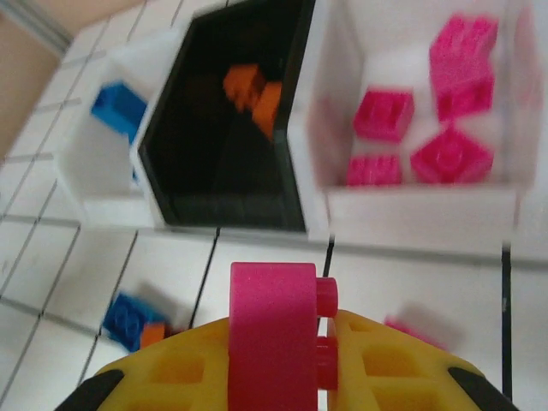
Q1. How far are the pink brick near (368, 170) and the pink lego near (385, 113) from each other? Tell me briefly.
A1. 1.7 inches or so.

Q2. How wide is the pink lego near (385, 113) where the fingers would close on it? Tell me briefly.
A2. 1.4 inches

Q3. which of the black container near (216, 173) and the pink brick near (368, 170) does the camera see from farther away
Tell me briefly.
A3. The black container, by depth.

